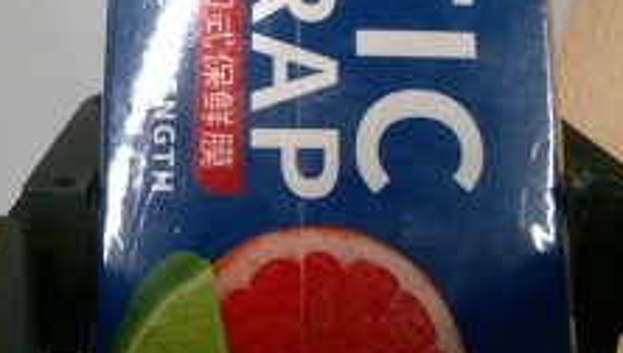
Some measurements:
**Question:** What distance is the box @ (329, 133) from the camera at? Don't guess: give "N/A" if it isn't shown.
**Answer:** 7.4 cm.

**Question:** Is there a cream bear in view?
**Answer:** No.

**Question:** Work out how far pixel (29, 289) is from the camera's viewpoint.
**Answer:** 6.3 cm.

